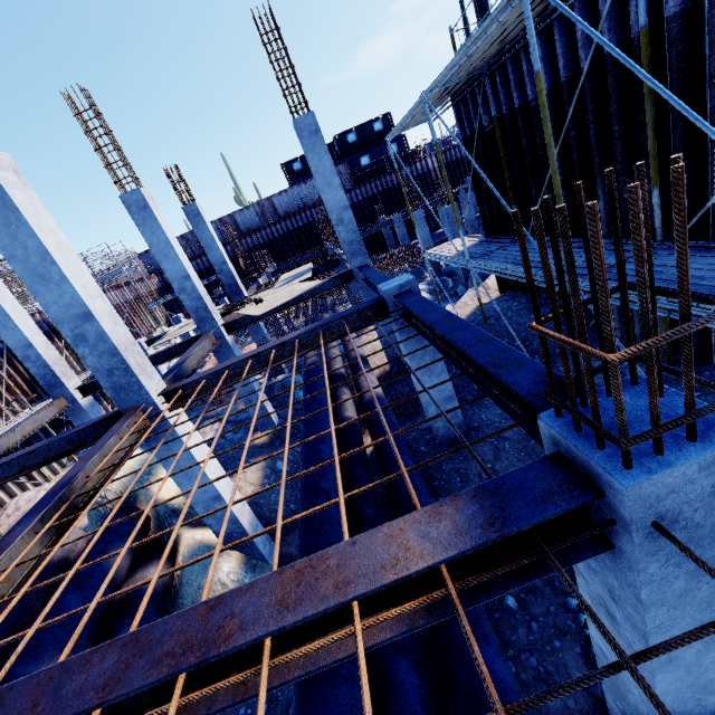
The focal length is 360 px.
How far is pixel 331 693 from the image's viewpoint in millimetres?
3129

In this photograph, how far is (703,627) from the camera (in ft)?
4.00

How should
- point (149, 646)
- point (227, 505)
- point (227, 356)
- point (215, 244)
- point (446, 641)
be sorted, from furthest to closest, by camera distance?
point (215, 244) > point (227, 356) > point (446, 641) > point (227, 505) > point (149, 646)

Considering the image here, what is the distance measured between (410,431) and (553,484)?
720cm

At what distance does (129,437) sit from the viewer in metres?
5.71

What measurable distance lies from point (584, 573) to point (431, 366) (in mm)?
4568

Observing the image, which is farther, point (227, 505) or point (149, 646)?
point (227, 505)

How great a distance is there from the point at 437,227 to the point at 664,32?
31425 millimetres

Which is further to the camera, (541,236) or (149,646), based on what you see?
(149,646)

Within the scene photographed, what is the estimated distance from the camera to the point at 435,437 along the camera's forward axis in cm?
774

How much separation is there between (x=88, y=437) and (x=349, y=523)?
5045mm

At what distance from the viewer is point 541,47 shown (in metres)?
6.51

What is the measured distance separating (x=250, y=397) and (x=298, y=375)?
409cm

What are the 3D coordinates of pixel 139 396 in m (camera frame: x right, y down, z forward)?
(-3.77, 0.67, 6.18)

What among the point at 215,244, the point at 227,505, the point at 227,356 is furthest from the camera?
the point at 215,244

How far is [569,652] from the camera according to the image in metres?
3.97

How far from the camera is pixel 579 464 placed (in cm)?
175

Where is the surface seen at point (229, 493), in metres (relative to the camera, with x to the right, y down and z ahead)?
(-2.64, 2.80, 7.38)

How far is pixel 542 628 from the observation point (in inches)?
169

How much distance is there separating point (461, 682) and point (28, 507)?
52.2 ft

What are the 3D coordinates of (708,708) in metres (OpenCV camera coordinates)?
(2.12, 2.12, 2.16)

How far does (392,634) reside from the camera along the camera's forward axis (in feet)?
5.83
